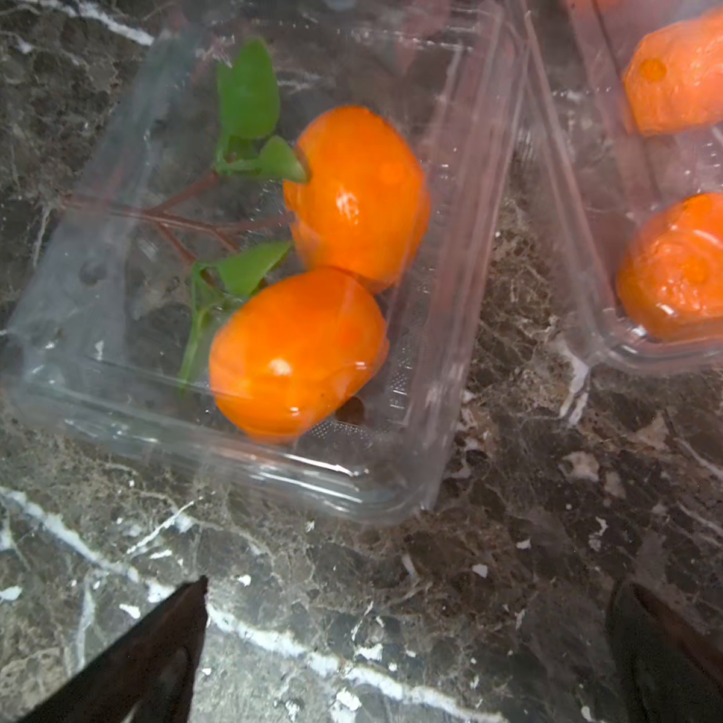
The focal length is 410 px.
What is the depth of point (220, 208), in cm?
20.4
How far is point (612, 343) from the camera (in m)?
0.19
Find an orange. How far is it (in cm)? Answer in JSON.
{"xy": [361, 204], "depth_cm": 15.3}
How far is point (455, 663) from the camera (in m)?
0.16
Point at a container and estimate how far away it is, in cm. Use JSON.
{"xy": [418, 61], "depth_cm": 22.9}
